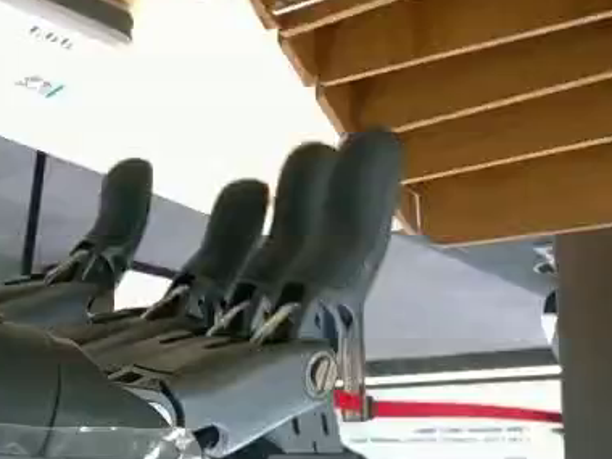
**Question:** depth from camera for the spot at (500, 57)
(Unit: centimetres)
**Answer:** Approx. 22.4 centimetres.

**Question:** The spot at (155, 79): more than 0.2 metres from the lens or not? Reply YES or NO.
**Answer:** YES.

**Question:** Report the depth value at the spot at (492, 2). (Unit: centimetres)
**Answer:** Approx. 20.6 centimetres.

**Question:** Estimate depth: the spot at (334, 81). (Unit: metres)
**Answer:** Approx. 0.229 metres.

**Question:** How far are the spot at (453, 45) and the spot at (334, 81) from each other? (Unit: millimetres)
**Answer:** Approx. 41 millimetres.

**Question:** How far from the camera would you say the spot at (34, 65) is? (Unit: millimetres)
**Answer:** Approx. 354 millimetres.

